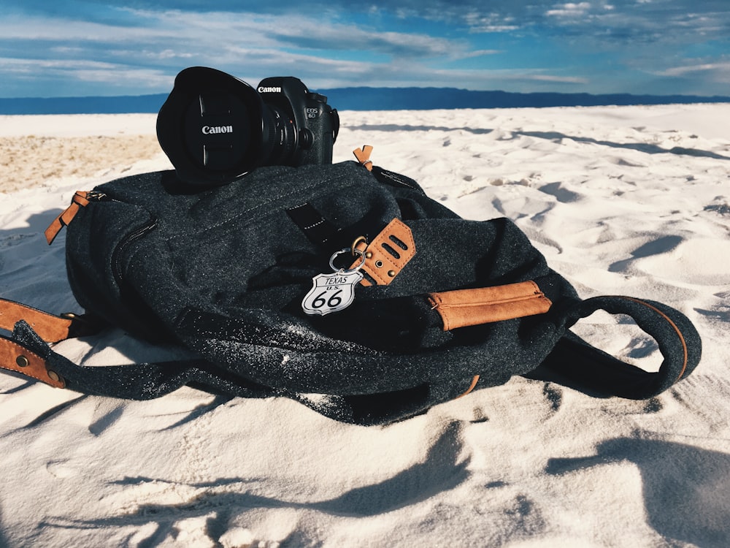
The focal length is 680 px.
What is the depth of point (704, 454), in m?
0.492
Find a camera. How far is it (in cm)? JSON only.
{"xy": [241, 125], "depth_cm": 63.5}
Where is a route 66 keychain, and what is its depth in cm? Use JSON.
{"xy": [333, 287], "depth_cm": 57.0}
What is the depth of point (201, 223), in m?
0.626
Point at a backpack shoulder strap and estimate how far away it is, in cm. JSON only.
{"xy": [615, 370], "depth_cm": 56.2}
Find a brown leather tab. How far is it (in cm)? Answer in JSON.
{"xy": [488, 305], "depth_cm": 54.1}
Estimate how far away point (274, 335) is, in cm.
52.3
